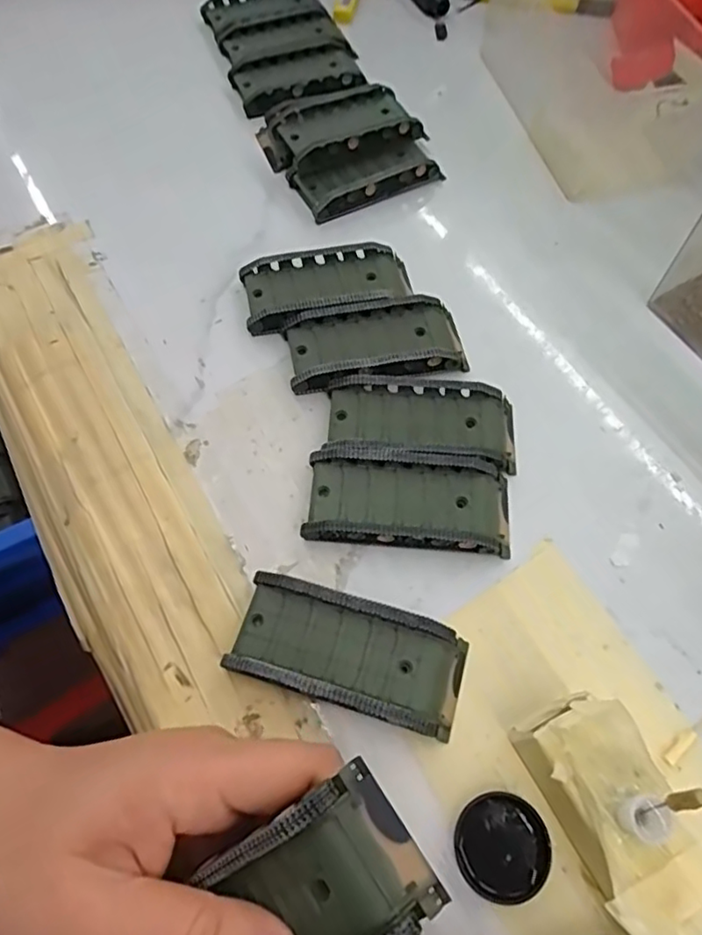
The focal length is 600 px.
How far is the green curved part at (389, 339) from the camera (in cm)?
33.1
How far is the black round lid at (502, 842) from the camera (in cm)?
23.2
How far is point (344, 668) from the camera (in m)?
0.25
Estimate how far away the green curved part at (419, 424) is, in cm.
31.0
